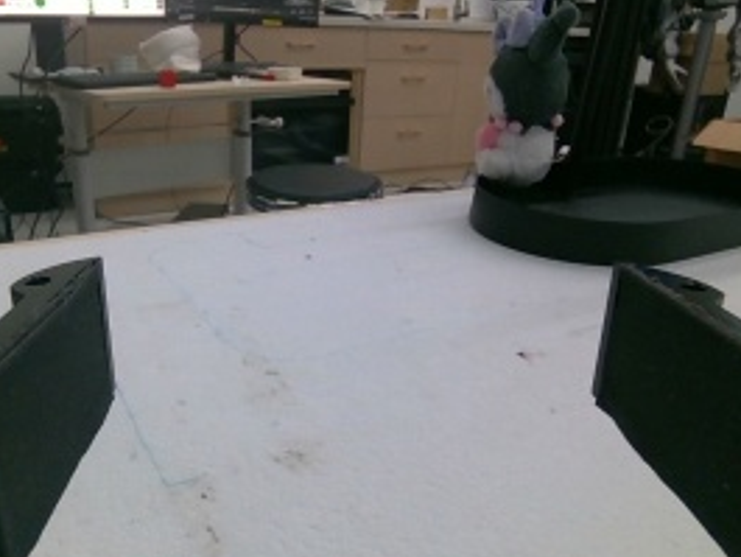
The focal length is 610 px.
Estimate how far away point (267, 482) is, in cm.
20.2
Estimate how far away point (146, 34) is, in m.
1.846
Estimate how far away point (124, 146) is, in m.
1.976
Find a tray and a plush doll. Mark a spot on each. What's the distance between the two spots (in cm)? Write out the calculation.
Tray: pixel (599, 200), depth ≈ 55.5 cm
Plush doll: pixel (518, 155), depth ≈ 45.6 cm
Offset across the image ≈ 11.4 cm
Depth offset = 55.5 - 45.6 = 9.9 cm
Total distance = sqrt(offset across the image^2 + depth offset^2) = sqrt(11.4^2 + 9.9^2) = 15.1 cm
